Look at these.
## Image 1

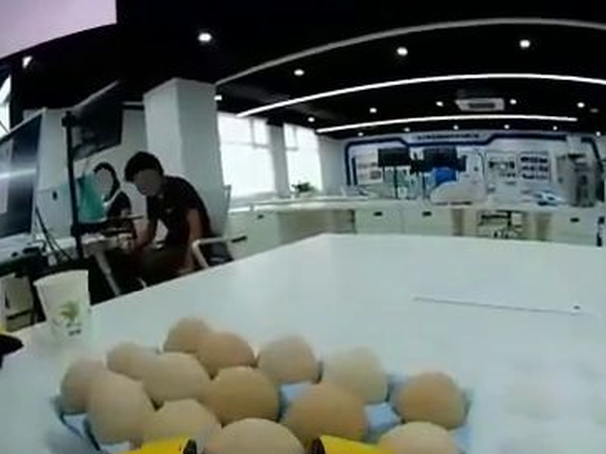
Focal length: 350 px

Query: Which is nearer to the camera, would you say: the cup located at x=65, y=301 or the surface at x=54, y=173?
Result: cup located at x=65, y=301
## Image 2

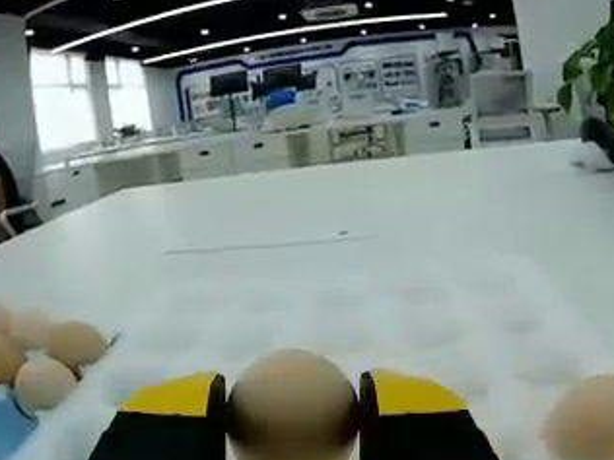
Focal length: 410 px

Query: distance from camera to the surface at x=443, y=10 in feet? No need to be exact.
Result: 16
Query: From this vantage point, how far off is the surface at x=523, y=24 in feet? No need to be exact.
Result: 10
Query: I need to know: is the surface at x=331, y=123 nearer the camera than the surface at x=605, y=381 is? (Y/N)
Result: N
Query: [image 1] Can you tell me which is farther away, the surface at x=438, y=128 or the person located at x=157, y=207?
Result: surface at x=438, y=128
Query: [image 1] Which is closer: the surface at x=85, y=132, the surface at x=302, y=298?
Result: surface at x=302, y=298
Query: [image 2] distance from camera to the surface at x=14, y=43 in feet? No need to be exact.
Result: 11
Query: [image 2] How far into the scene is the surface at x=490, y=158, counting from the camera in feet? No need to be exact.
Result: 3
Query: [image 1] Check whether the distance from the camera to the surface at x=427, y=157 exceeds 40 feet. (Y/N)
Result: N
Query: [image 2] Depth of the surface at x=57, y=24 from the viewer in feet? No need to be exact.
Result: 14
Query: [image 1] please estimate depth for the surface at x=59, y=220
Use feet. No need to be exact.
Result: 11
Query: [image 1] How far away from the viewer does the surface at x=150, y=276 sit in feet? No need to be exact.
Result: 6
